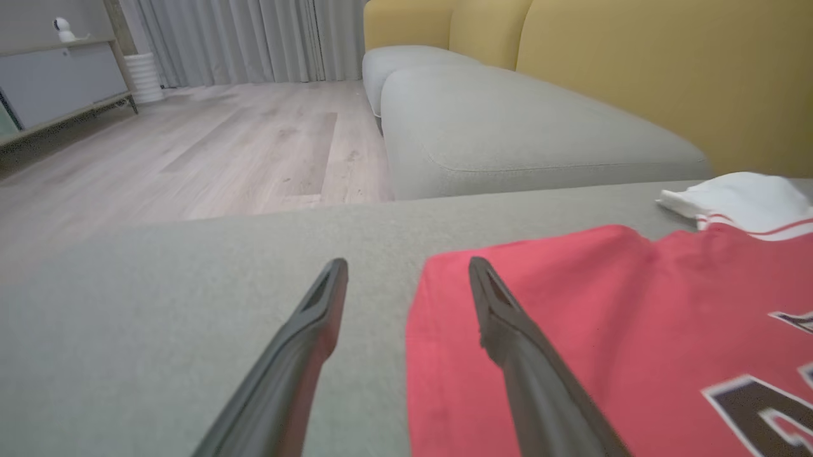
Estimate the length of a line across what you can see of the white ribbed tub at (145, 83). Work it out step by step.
Real span ≈ 33.9 cm
Edges: (138, 54), (150, 101)
Span in the image = √((150 − 138)² + (101 − 54)²) = 49 px
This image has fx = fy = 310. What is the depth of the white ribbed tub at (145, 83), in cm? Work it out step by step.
Depth = focal length × real span ÷ span in the image = 310 × 33.9 ÷ 49 = 214.5 cm
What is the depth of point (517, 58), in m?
1.377
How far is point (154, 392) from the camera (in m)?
0.153
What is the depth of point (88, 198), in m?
1.118
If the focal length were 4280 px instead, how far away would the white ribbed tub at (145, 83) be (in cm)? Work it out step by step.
Depth = focal length × real span ÷ span in the image = 4280 × 33.9 ÷ 49 = 2961.1 cm
